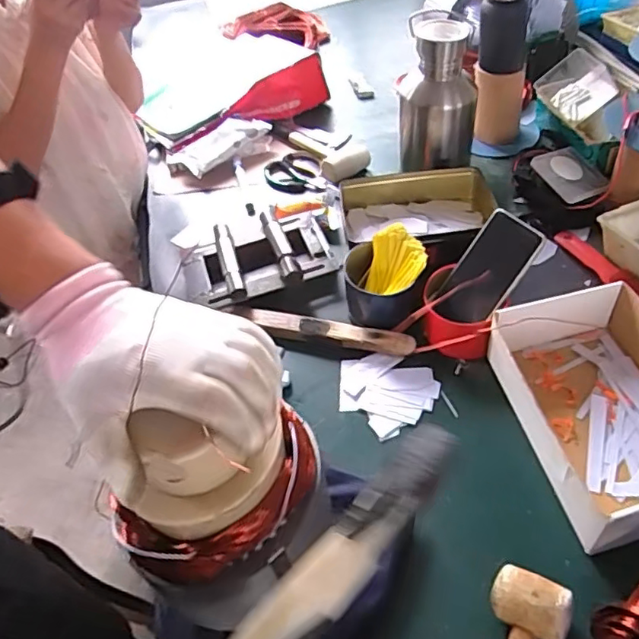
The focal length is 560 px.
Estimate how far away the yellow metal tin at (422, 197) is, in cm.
84.5
